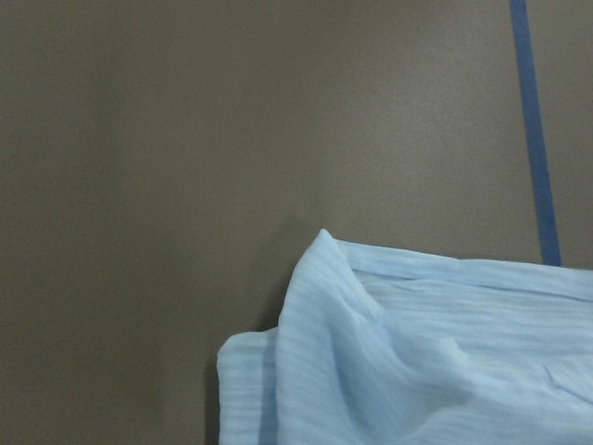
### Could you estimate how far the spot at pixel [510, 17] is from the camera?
~9.7in

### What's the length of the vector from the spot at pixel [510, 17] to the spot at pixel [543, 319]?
~6.7in

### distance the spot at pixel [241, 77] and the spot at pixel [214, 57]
~0.7in

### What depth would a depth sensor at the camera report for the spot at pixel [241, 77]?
~8.6in

